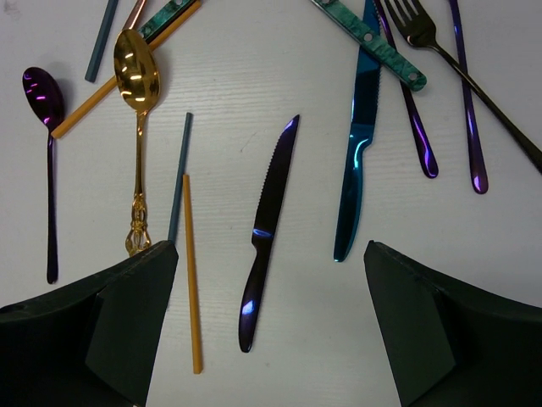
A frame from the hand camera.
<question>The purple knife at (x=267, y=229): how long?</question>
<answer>8.0 inches.</answer>
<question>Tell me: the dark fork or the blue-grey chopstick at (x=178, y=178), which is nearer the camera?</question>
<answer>The dark fork.</answer>
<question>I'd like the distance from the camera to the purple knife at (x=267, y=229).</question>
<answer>11.4 inches.</answer>
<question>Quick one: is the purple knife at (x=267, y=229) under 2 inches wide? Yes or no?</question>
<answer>Yes.</answer>
